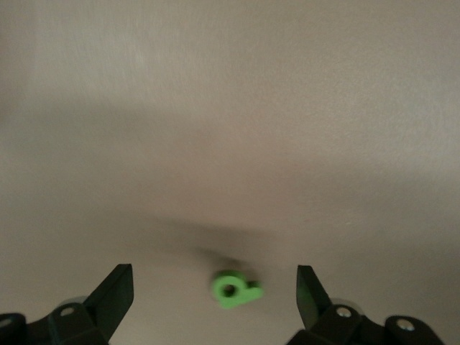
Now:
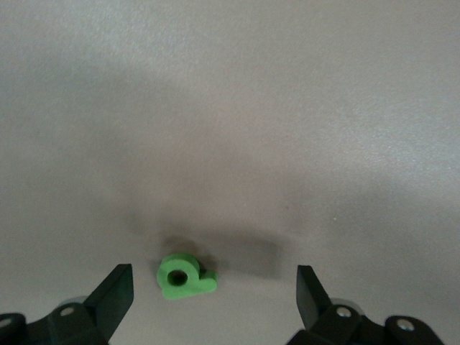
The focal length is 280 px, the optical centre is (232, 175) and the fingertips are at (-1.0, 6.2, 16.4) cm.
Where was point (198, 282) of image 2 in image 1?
[247, 292]
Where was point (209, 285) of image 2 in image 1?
[257, 293]
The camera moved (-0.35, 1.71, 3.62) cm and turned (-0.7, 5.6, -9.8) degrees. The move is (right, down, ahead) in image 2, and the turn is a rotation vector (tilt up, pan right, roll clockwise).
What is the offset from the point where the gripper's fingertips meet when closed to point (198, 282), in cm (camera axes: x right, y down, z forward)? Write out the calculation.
Same point in image 1: (247, 292)
Lens distortion: small
Corrected for the turn = (247, 292) rotated by (0.7, -5.6, 9.8) degrees = (200, 287)
Shift in y = 287 − 282 = 5 px, too small to triangulate
Depth by eye ≈ 15.7 cm
Right of the camera = (x − centre x) × depth ÷ focal length = (198 − 232) × 15.7 ÷ 280 = -1.9 cm
Down from the camera = (y − centre y) × depth ÷ focal length = (282 − 175) × 15.7 ÷ 280 = 6.0 cm
Offset = (right, down, depth) − fingertips = (-1.9, 6.0, 15.7) − (-1.0, 6.2, 16.4) = (-0.9, -0.2, -0.7) cm
Would the fingertips close on that exact spot? yes
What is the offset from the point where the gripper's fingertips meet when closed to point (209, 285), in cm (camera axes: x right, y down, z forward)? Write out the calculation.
Same point in image 1: (257, 293)
Lens distortion: small
Corrected for the turn = (257, 293) rotated by (0.7, -5.6, 9.8) degrees = (210, 289)
Shift in y = 289 − 285 = 4 px, too small to triangulate
Depth by eye ≈ 15.7 cm
Right of the camera = (x − centre x) × depth ÷ focal length = (209 − 232) × 15.7 ÷ 280 = -1.3 cm
Down from the camera = (y − centre y) × depth ÷ focal length = (285 − 175) × 15.7 ÷ 280 = 6.2 cm
Offset = (right, down, depth) − fingertips = (-1.3, 6.2, 15.7) − (-1.0, 6.2, 16.4) = (-0.3, 0.0, -0.7) cm
Would the fingertips close on that exact spot? yes
